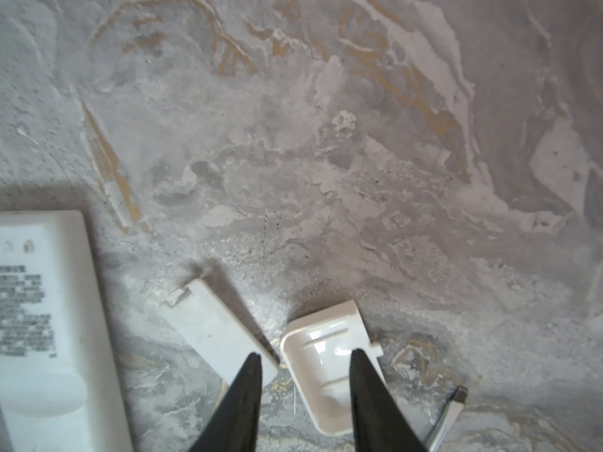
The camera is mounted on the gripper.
Prompt: Find the depth of the spot at pixel (x=310, y=380).
Response: 12.8 cm

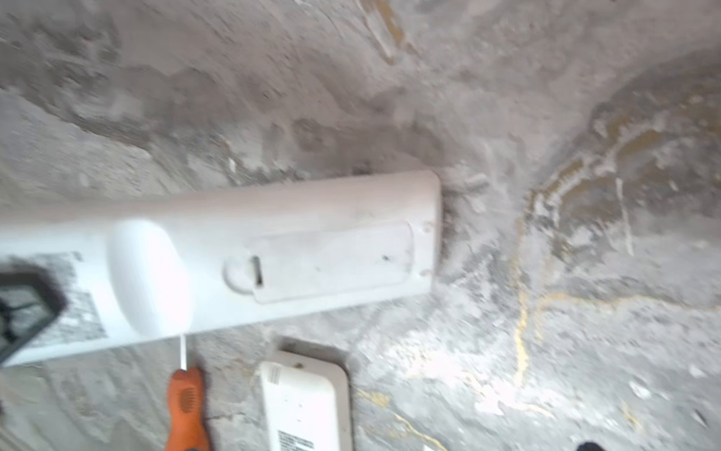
Prompt: Find the depth of the spot at pixel (x=418, y=300).
Response: 18.3 cm

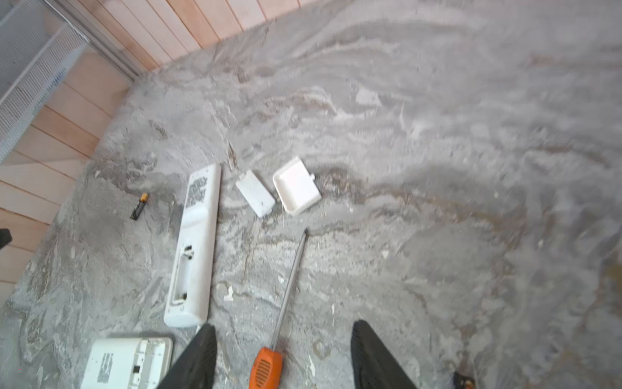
Prompt: Find the depth of the spot at pixel (x=258, y=273).
Response: 24.8 cm

